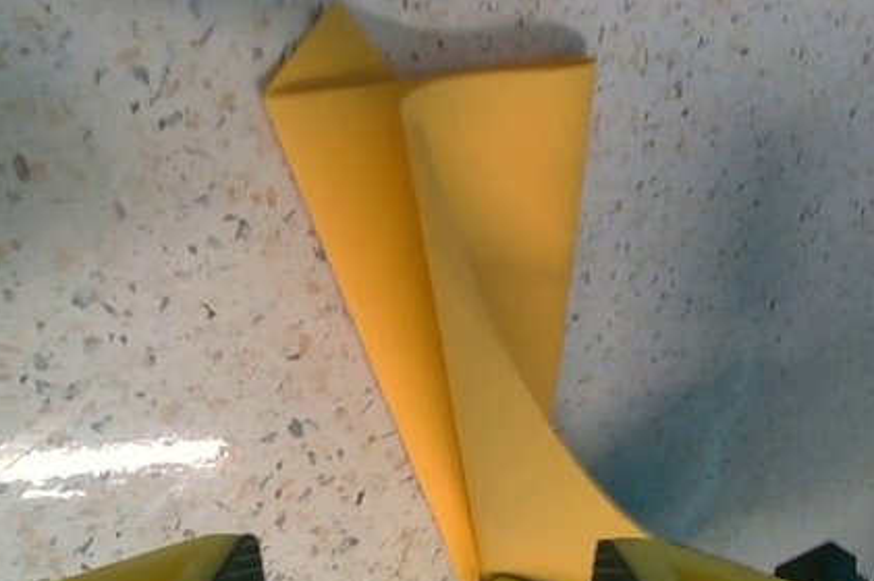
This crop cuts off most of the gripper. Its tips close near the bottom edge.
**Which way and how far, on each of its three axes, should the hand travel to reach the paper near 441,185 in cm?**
right by 0.2, up by 1.8, forward by 7.9

